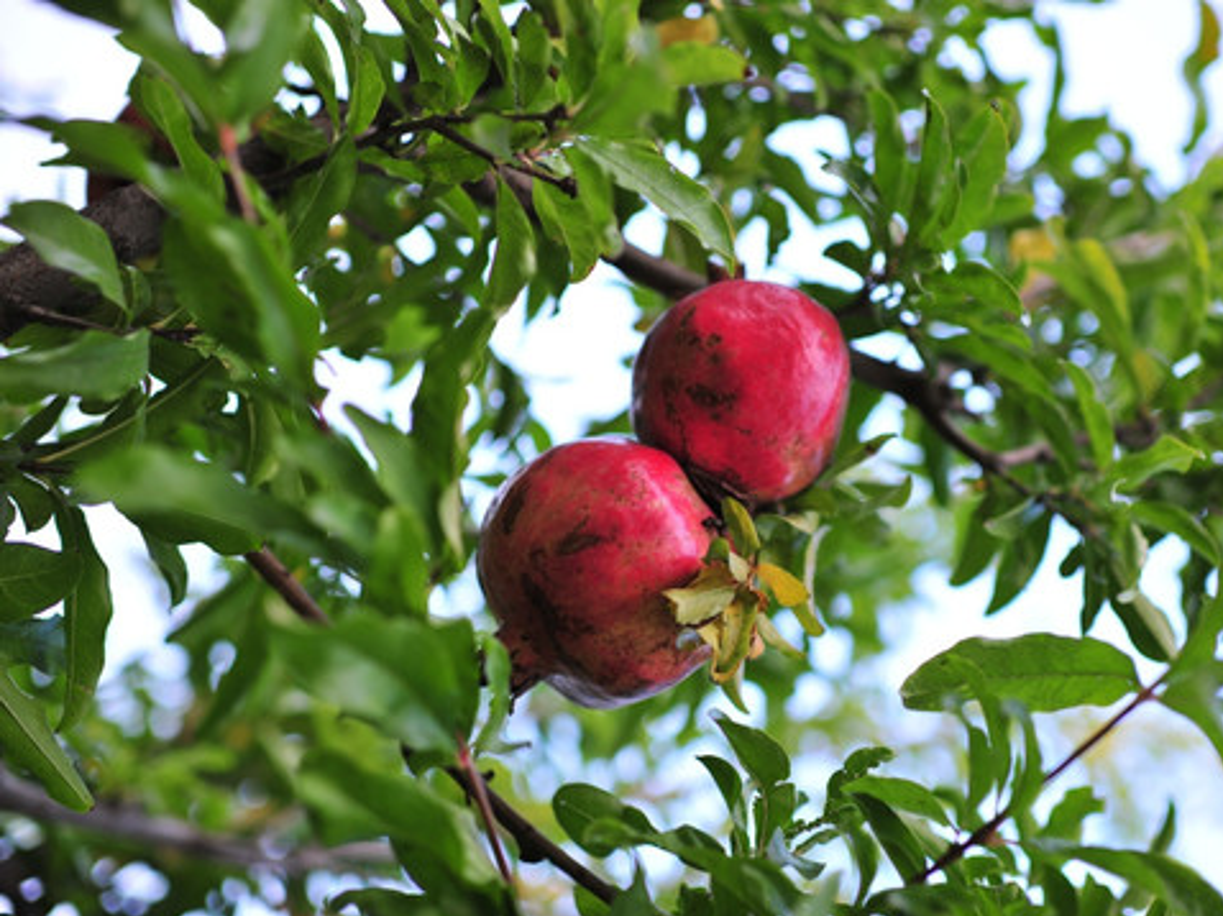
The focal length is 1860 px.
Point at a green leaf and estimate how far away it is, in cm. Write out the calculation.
Pixel: (193, 500)
Endpoints: (83, 469), (315, 538)
Size in pixels = √((315 - 83)² + (538 - 469)²) = 242 px
Actual size ≈ 5.7 cm
Depth = focal length × actual size / size in pixels = 1860 × 5.7 / 242 = 43.8 cm
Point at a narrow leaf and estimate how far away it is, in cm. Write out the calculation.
Pixel: (1024, 674)
Endpoints: (907, 679), (1134, 669)
Size in pixels = √((1134 - 907)² + (679 - 669)²) = 227 px
Actual size ≈ 7.1 cm
Depth = focal length × actual size / size in pixels = 1860 × 7.1 / 227 = 58.2 cm
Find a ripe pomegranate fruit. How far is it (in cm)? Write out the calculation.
Pixel: (594, 571)
Endpoints: (594, 704), (597, 441)
Size in pixels = √((597 - 594)² + (704 - 441)²) = 263 px
Actual size ≈ 8.1 cm
Depth = focal length × actual size / size in pixels = 1860 × 8.1 / 263 = 57.3 cm
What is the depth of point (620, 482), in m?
0.57
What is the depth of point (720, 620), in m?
0.57
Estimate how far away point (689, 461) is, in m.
0.61
